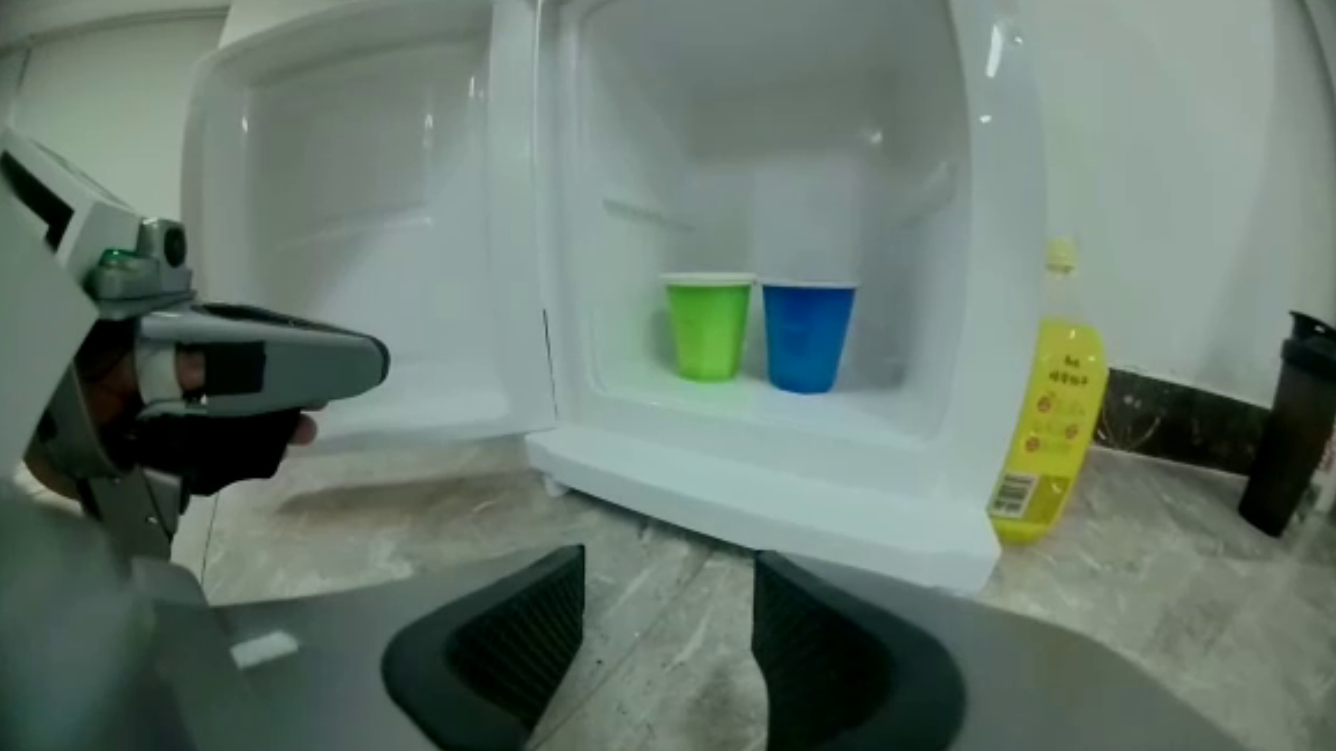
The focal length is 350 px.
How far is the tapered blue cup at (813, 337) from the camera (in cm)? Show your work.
Physical size ≈ 5.4 cm
Opposite edges: (766, 336), (845, 339)
Apparent size = sqrt((845 - 766)^2 + (339 - 336)^2) = 79 px
Depth = focal length * physical size / apparent size = 350 * 5.4 / 79 = 23.9 cm
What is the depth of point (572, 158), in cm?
21.1
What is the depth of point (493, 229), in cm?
20.5
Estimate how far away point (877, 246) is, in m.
0.264
